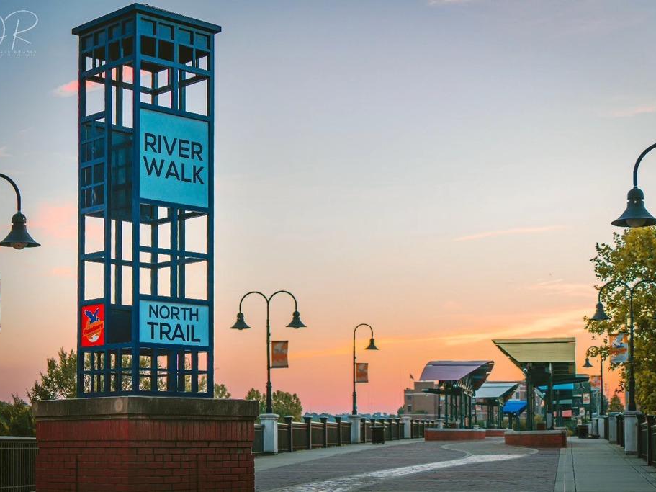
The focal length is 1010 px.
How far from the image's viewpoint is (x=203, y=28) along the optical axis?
13.2m

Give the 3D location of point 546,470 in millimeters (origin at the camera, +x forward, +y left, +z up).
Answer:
(27004, -5877, -6013)

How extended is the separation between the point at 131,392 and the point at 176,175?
2.75 m

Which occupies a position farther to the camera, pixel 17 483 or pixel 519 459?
pixel 519 459

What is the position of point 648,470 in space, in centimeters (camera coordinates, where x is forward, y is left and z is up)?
(2666, -850, -594)

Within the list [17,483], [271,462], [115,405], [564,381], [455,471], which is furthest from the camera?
[564,381]

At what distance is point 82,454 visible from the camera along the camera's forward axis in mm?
11983

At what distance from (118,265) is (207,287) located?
1.16 m

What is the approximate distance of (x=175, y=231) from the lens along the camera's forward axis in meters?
12.9

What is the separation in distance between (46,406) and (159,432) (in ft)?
5.38

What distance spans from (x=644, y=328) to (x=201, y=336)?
3662 centimetres

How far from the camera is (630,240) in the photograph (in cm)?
4833

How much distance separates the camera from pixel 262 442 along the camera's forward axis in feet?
118

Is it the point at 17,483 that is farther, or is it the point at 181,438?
the point at 17,483

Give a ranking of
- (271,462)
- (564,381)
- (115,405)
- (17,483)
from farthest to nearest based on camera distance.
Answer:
(564,381) → (271,462) → (17,483) → (115,405)

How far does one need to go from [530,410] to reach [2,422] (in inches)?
1204

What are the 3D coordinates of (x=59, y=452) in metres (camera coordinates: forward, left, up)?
(12.24, 3.26, -2.51)

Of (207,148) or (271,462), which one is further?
(271,462)

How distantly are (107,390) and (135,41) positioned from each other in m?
4.29

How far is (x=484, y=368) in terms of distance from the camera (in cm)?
6780

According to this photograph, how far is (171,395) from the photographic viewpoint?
482 inches

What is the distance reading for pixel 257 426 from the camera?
36051mm

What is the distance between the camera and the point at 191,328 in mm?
12490
